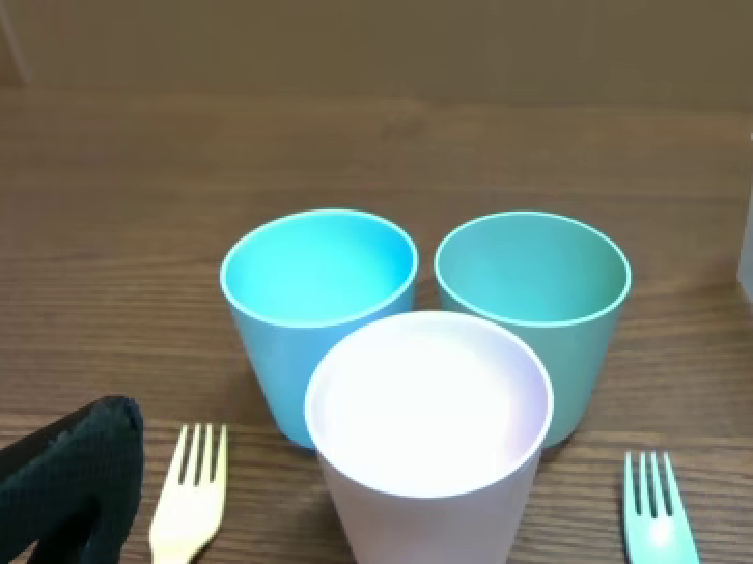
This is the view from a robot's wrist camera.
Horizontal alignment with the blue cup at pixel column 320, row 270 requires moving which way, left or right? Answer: left
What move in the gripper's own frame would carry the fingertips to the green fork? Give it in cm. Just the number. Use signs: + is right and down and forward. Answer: [+6.9, +15.8, +10.3]
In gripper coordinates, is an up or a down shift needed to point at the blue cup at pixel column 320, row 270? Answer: down
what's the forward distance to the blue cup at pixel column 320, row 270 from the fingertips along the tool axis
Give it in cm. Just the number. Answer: 18.5
